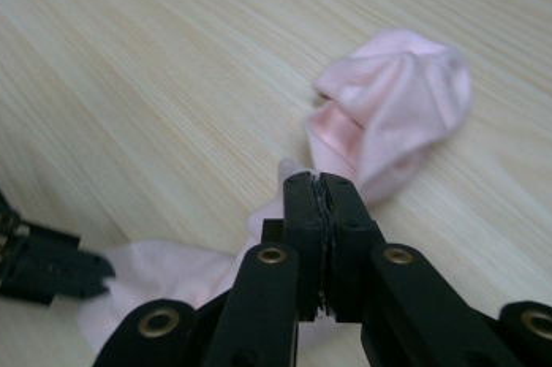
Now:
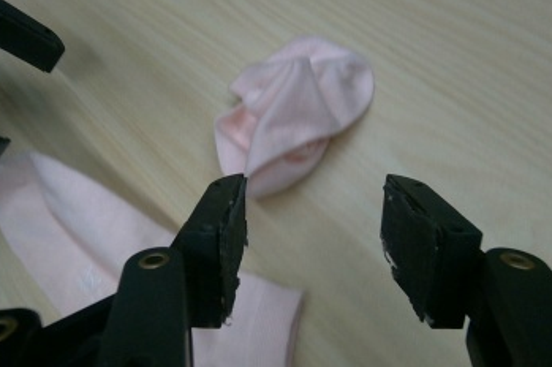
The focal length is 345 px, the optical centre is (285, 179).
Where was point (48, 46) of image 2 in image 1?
moved
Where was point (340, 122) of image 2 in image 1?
[448, 125]
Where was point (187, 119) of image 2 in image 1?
[265, 117]
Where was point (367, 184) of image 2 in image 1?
[472, 194]
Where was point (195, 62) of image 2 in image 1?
[270, 55]
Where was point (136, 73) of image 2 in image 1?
[206, 66]
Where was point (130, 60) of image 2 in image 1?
[198, 52]
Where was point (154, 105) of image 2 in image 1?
[227, 100]
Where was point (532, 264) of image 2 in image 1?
on the gripper
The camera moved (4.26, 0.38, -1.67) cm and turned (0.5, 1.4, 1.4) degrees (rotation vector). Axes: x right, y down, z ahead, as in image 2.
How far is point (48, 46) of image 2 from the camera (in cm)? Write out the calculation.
Match in image 1: it moved, so can't triangulate
Depth by eye ≈ 19.1 cm
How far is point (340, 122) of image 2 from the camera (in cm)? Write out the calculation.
Match in image 1: (448, 125)
Lens distortion: small
With the camera's turn undone = (448, 125) rotated by (-0.5, -1.4, -1.4) degrees = (436, 125)
Parallax in x = 436 - 340 = 96 px
Pixels from centre = 436 - 285 = 151 px
Depth = (focal length · move right - pixels from centre · move ahead) / parallax = (345 · 4.26 - 151 · (-1.67)) / 96 = (1469.7 - (-252.17)) / 96 = 1721.87 / 96 = 17.9 cm
